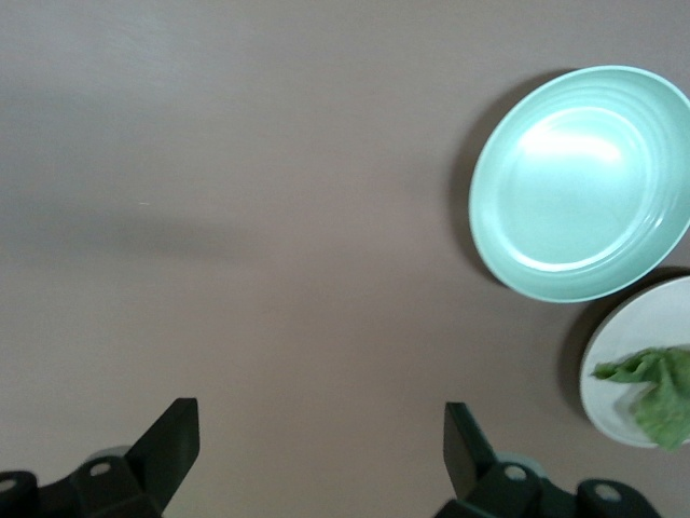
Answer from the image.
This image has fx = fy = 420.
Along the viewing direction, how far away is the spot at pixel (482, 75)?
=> Looks like 33.9 centimeters.
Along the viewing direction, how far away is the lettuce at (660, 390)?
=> Looks like 41.8 centimeters.
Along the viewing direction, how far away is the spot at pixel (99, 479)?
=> Looks like 10.4 centimeters.
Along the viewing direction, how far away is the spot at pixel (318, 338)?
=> Looks like 41.7 centimeters.
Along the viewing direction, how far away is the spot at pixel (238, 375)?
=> Looks like 42.8 centimeters.
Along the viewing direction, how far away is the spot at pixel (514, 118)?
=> Looks like 33.2 centimeters.
